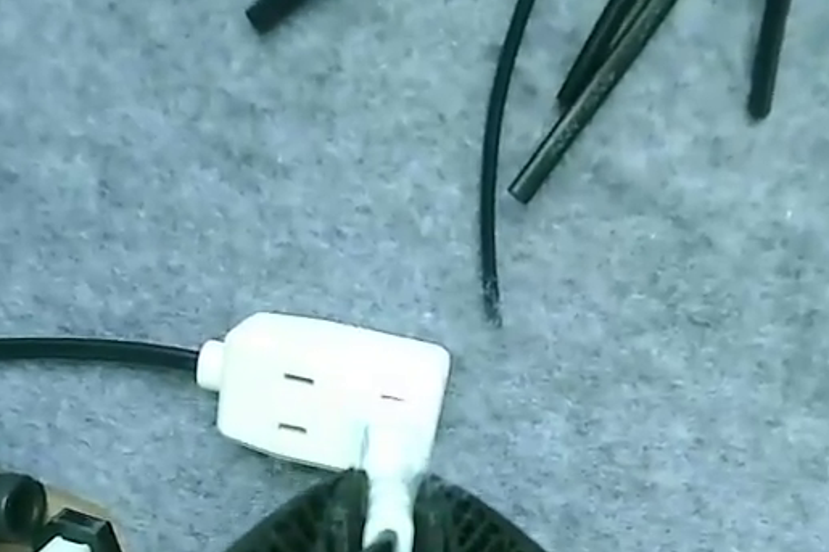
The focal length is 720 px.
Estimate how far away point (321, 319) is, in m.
0.173
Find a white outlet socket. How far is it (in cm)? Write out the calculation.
Location: (334, 393)
Edges: (197, 366), (438, 418)
Span in the image = √((438 − 197)² + (418 − 366)²) = 247 px
Real span ≈ 5.7 cm
Distance = focal length × real span ÷ span in the image = 720 × 5.7 ÷ 247 = 16.6 cm
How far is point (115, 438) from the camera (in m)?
0.188
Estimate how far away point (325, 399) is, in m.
0.161
